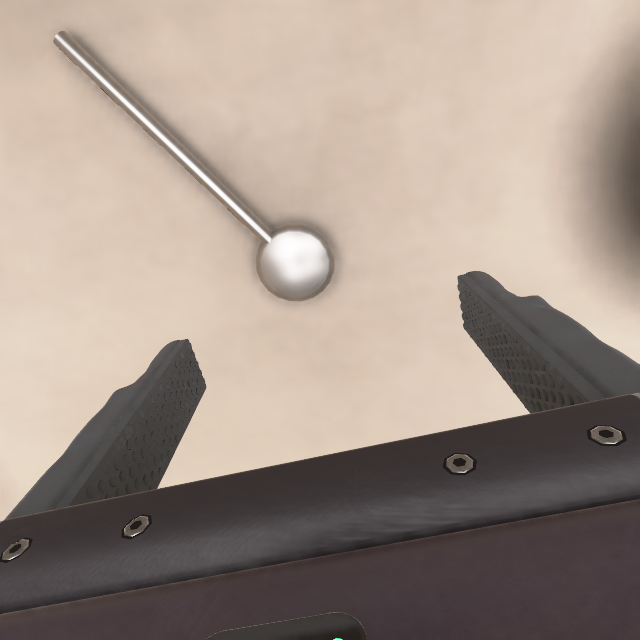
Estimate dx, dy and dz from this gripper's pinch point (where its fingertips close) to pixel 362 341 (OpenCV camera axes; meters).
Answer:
(0.023, 0.007, 0.082)

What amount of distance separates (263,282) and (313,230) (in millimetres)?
39

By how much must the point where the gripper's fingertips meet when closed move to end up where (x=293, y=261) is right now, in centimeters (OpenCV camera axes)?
(-1.7, -3.7, 5.4)

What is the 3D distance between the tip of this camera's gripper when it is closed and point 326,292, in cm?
7.4

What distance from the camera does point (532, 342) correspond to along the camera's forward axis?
11.5 cm

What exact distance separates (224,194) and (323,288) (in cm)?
7.1

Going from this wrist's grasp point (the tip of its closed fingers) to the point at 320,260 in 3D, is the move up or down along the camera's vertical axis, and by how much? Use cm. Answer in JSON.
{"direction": "up", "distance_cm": 3.7}

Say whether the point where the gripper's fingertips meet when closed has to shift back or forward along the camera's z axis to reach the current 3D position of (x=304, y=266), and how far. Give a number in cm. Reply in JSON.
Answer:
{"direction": "forward", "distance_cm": 5.5}

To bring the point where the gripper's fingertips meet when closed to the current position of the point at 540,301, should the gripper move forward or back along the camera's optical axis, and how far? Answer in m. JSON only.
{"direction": "back", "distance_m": 0.051}

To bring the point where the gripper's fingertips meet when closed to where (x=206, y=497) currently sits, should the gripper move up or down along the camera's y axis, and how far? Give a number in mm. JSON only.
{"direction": "down", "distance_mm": 23}

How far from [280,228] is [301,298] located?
1.56 inches

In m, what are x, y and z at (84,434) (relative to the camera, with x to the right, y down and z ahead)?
(-0.067, 0.032, 0.127)

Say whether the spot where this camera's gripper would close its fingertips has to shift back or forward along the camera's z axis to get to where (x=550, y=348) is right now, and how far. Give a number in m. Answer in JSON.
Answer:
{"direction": "back", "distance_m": 0.076}

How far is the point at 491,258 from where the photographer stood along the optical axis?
249mm

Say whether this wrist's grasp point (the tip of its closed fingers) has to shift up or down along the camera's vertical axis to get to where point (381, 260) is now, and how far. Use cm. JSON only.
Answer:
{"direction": "up", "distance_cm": 3.9}

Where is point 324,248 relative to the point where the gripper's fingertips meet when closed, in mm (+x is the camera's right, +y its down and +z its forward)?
(0, -43, 52)

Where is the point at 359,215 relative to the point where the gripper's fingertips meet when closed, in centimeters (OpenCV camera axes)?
(1.9, -6.2, 5.5)

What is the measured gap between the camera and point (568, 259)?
0.25 meters

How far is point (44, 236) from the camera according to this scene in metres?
0.25

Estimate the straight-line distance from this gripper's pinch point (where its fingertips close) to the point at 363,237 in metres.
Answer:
0.08
